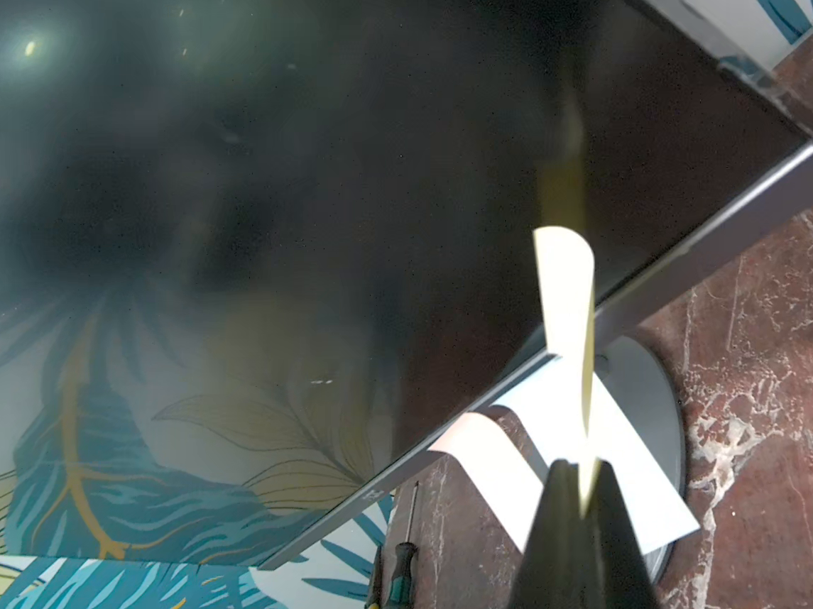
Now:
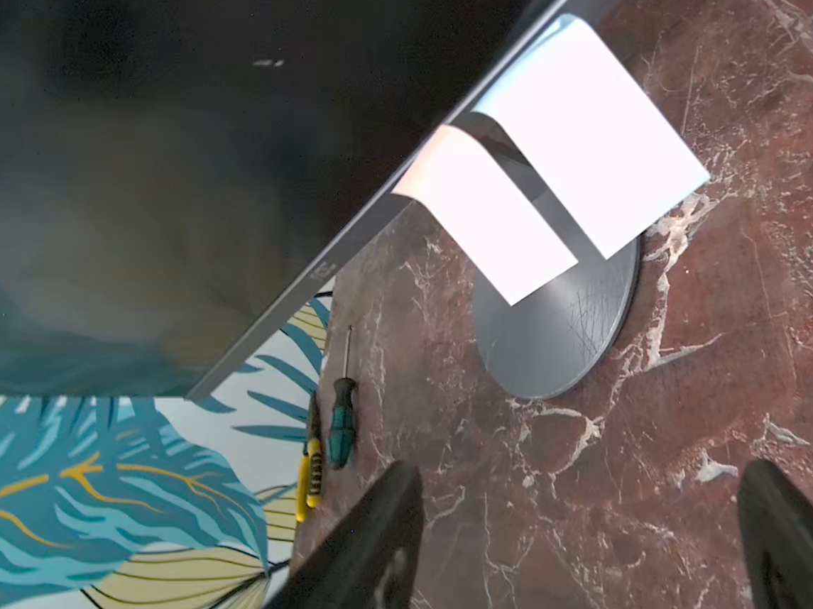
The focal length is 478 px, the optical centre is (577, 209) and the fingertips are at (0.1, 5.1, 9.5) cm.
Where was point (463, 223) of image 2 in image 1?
[490, 484]
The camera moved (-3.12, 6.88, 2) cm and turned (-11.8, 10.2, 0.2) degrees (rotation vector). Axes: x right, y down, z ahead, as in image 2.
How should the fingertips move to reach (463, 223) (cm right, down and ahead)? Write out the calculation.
Same point in image 1: (490, 484)
Lens distortion: small, but non-square pixels can throw off triangulation
Depth by eye ≈ 21.8 cm
Right of the camera = (x - centre x) * depth / focal length = (463 - 577) * 21.8 / 478 = -5.2 cm
Down from the camera = (y - centre y) * depth / focal length = (223 - 209) * 21.8 / 478 = 0.6 cm
Offset = (right, down, depth) - fingertips = (-5.2, 0.6, 21.8) - (0.1, 5.1, 9.5) = (-5.3, -4.5, 12.3) cm
Is that point where the fingertips would close? no
